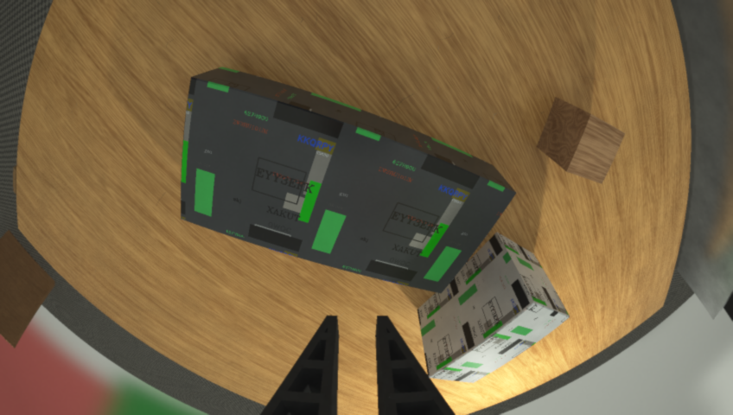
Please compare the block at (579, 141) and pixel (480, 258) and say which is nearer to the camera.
The block at (579, 141) is closer to the camera.

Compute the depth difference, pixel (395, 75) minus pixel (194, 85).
I'd say 0.048 m.

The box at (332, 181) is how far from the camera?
Approximately 0.186 m.

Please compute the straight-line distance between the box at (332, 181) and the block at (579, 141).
Estimated: 0.181 m.

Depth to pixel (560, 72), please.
It's about 0.185 m away.

